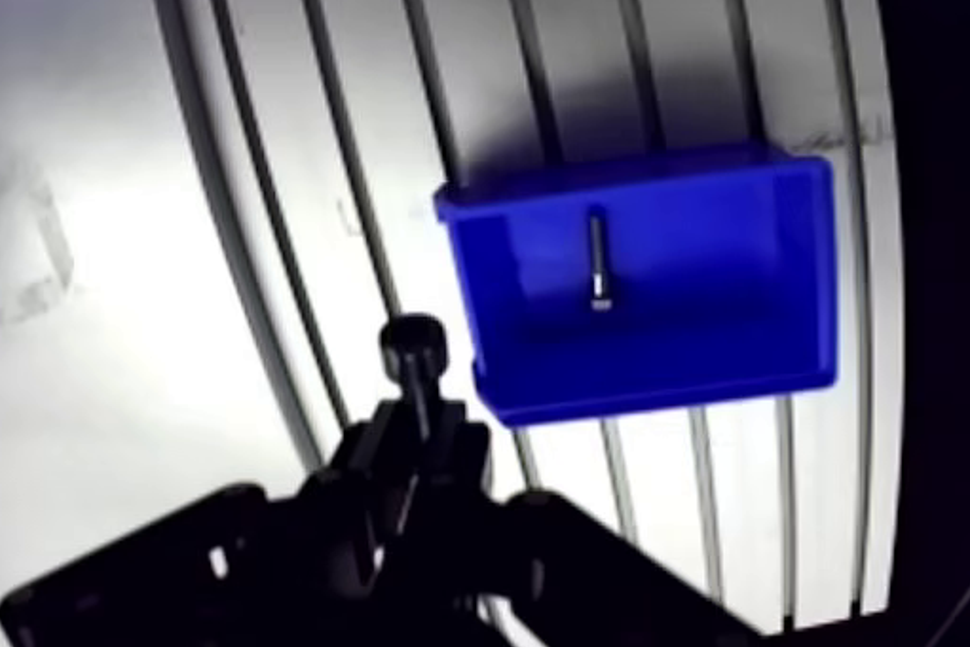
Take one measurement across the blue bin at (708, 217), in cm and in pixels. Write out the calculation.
Real size ≈ 16.9 cm
Opposite edges: (465, 308), (834, 258)
Size in the image = √((834 − 465)² + (308 − 258)²) = 372 px
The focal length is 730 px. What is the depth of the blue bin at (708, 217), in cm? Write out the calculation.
Depth = focal length × real size / size in the image = 730 × 16.9 / 372 = 33.2 cm
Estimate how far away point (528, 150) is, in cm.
34.4
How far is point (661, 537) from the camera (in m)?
0.437
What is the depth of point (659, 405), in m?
0.315
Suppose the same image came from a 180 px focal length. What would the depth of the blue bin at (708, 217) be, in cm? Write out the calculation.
Depth = focal length × real size / size in the image = 180 × 16.9 / 372 = 8.2 cm
